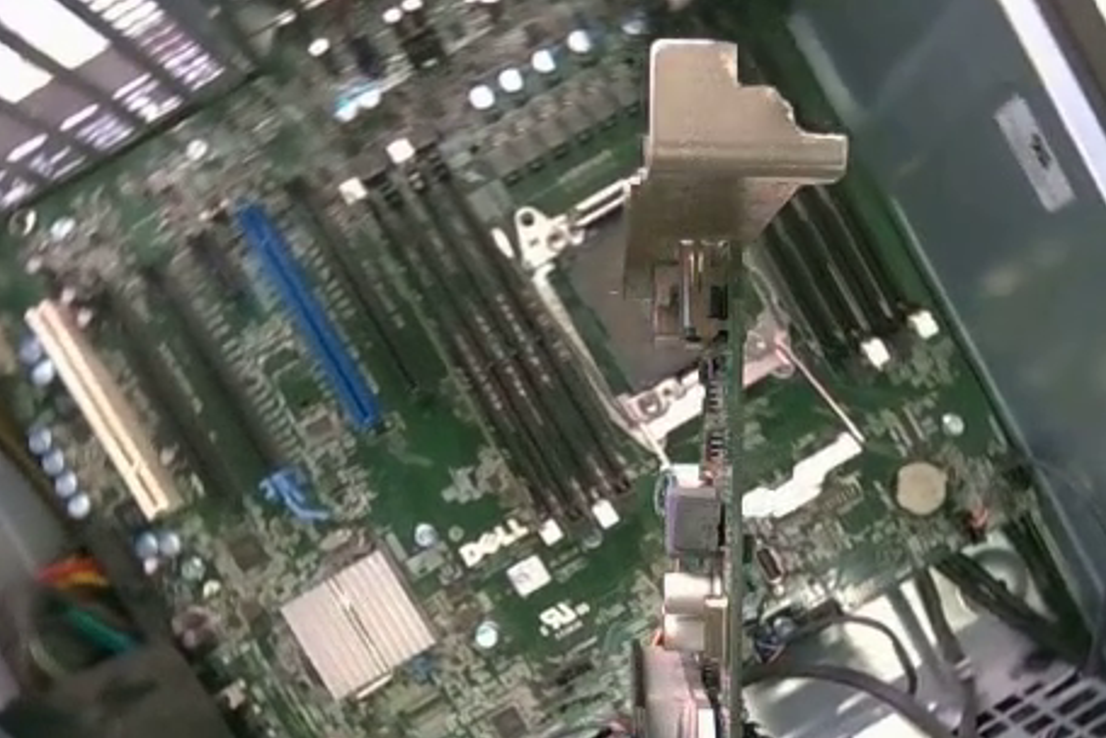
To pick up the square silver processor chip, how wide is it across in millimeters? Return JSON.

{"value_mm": 44}

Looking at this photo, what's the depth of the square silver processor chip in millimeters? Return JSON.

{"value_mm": 351}

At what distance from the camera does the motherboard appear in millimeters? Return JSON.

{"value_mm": 345}

